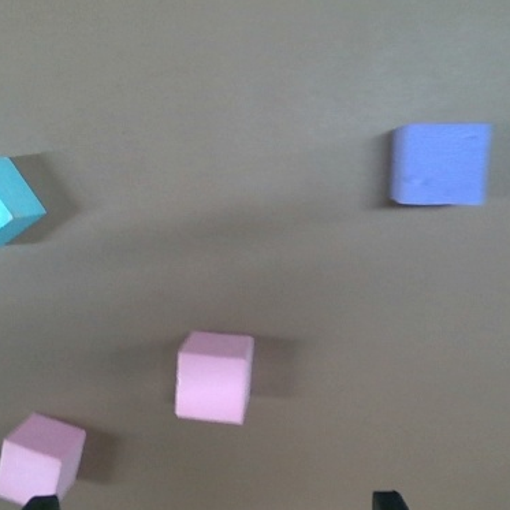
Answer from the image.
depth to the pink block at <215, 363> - 18.0 in
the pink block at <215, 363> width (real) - 2.4 in
